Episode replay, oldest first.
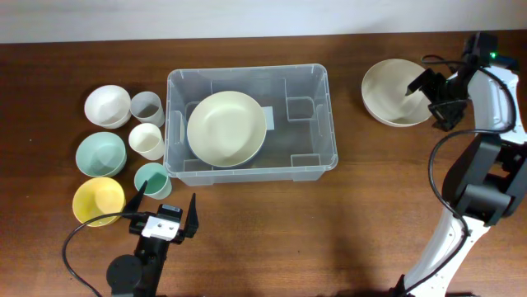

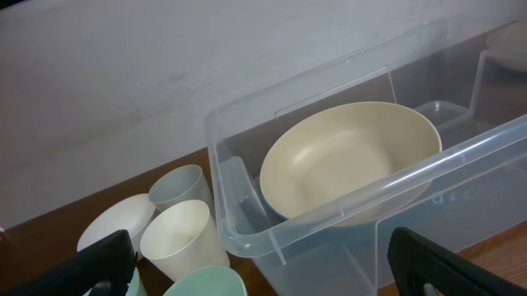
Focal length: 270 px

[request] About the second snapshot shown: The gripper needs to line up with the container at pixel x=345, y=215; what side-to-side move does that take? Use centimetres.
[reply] The horizontal offset in the image from the tool tip to the container at pixel x=345, y=215 is 4.6 centimetres to the right.
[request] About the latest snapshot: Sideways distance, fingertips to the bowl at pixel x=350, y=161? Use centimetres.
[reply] For the fingers to line up with the bowl at pixel x=350, y=161, the hand should shift 11.6 centimetres to the right.
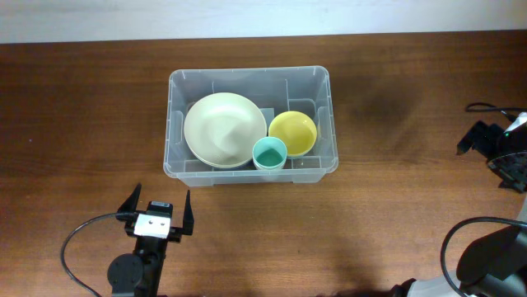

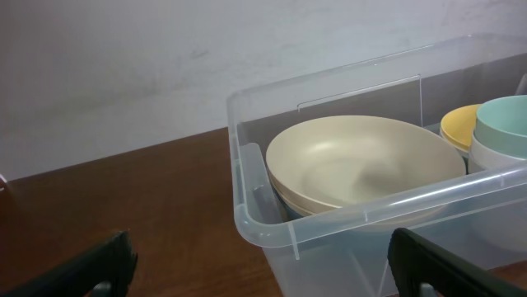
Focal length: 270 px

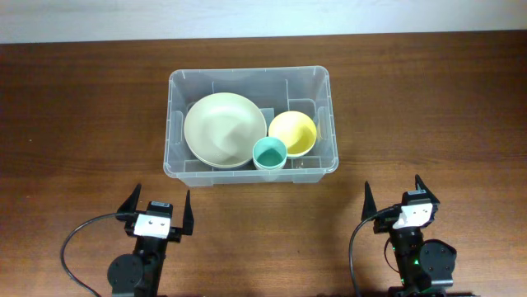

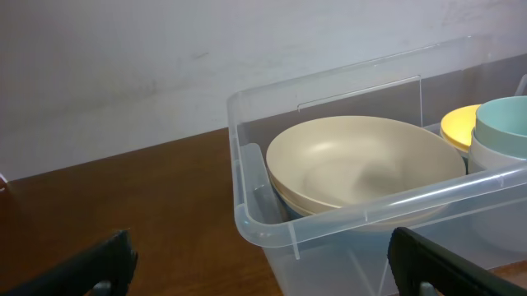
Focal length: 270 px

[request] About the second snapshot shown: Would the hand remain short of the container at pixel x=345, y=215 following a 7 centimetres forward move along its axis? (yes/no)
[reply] no
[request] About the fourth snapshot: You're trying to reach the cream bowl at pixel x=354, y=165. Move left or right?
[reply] Compared with the jaws, the cream bowl at pixel x=354, y=165 is off to the right.
